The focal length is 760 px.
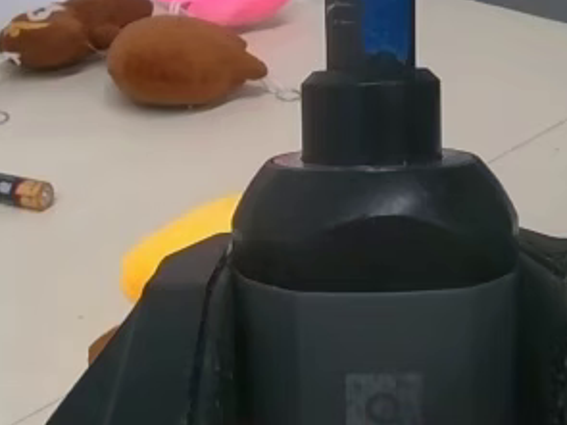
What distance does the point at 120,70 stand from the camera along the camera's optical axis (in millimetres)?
462

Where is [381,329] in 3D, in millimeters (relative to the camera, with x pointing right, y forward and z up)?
(10, 79, -12)

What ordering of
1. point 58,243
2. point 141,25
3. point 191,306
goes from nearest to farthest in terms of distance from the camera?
point 191,306
point 58,243
point 141,25

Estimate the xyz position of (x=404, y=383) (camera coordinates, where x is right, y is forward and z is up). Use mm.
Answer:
(13, 80, -18)

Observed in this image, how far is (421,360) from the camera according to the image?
0.261 feet

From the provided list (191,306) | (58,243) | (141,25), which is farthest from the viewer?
(141,25)

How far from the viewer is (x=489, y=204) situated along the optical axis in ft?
0.275

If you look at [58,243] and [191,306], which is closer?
[191,306]

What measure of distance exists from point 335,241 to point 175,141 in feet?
1.208

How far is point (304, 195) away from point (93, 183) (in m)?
0.332

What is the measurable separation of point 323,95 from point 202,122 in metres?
0.379

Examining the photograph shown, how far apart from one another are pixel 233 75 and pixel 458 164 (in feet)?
1.297

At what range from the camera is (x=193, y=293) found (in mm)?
80

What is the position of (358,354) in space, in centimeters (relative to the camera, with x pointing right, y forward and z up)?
(0.8, 8.0, -1.5)

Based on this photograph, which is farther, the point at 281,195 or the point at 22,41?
the point at 22,41

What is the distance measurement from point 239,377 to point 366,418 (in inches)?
0.67

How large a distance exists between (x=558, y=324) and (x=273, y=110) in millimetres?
402

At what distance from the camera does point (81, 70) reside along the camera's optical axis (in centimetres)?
53.8

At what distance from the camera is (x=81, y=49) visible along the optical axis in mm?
531

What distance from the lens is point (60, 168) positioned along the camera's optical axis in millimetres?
412

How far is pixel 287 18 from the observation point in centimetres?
64.6

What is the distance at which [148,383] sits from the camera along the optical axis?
68mm
